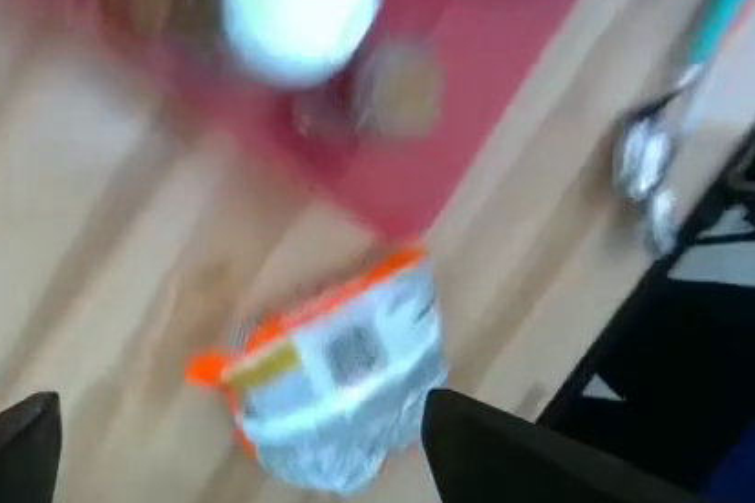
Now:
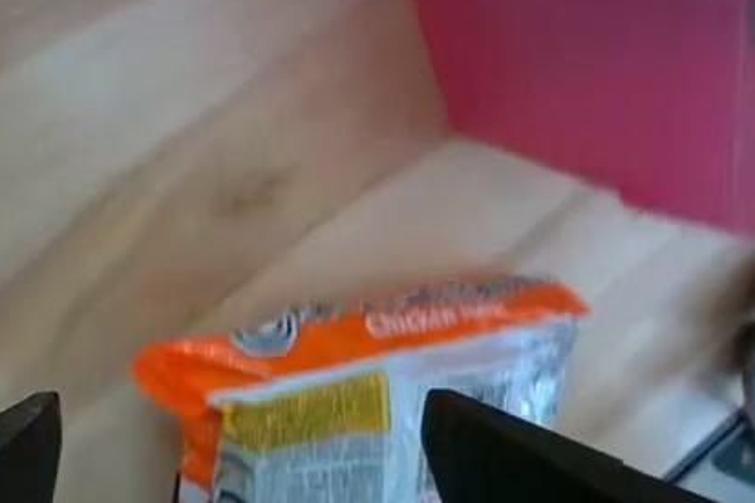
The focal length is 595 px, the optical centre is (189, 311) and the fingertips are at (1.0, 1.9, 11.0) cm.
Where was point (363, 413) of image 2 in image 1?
[293, 359]
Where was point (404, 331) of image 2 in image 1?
[304, 314]
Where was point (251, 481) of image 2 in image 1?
[251, 406]
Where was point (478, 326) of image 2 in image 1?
[345, 296]
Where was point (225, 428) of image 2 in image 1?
[234, 386]
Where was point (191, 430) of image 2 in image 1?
[227, 392]
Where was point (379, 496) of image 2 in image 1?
[312, 393]
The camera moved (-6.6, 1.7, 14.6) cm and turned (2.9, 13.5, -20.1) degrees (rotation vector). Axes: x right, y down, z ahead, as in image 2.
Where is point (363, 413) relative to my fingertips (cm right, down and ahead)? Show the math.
In image 1: (293, 359)
Lens distortion: small
With the camera's turn undone = (293, 359) rotated by (-2.9, -13.5, 20.1) degrees = (127, 397)
Disparity in x = 127 - 363 = -236 px
Pixels from centre = 127 - 189 = -62 px
Depth = (focal length * move right - pixels from centre * move ahead) / disparity = (595 * (-6.6) - (-62) * 14.6) / (-236) = (-3927 - (-905.2)) / (-236) = -3021.8 / (-236) = 12.8 cm
Right of the camera = (x - centre x) * depth / focal length = (363 - 189) * 12.8 / 595 = 3.7 cm
Down from the camera = (y - centre y) * depth / focal length = (413 - 311) * 12.8 / 595 = 2.2 cm
Offset = (right, down, depth) - fingertips = (3.7, 2.2, 12.8) - (1.0, 1.9, 11.0) = (2.7, 0.3, 1.8) cm
Is that point where the fingertips would close? no
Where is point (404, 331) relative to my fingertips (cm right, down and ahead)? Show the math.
In image 1: (304, 314)
Lens distortion: small
With the camera's turn undone = (304, 314) rotated by (-2.9, -13.5, 20.1) degrees = (152, 358)
Disparity in x = 152 - 404 = -252 px
Pixels from centre = 152 - 189 = -37 px
Depth = (focal length * move right - pixels from centre * move ahead) / disparity = (595 * (-6.6) - (-37) * 14.6) / (-252) = (-3927 - (-540.2)) / (-252) = -3386.8 / (-252) = 13.4 cm
Right of the camera = (x - centre x) * depth / focal length = (404 - 189) * 13.4 / 595 = 4.8 cm
Down from the camera = (y - centre y) * depth / focal length = (331 - 311) * 13.4 / 595 = 0.5 cm
Offset = (right, down, depth) - fingertips = (4.8, 0.5, 13.4) - (1.0, 1.9, 11.0) = (3.8, -1.4, 2.4) cm
Is that point where the fingertips would close? no
